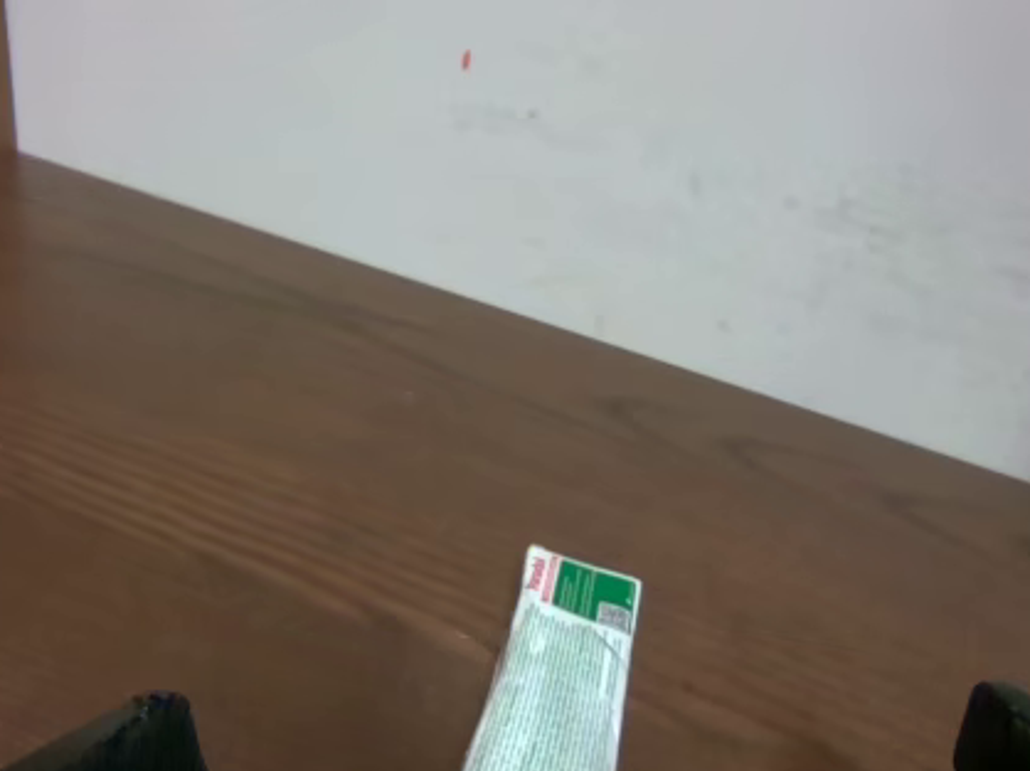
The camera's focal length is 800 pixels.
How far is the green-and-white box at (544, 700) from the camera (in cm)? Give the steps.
Real size ≈ 4.7 cm
Opposite edges: (490, 684), (621, 725)
Size in the image = √((621 - 490)² + (725 - 684)²) = 137 px
Distance = focal length · real size / size in the image = 800 · 4.7 / 137 = 27.4 cm
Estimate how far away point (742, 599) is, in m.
0.40
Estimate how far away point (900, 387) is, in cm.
58.7
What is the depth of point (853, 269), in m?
0.55
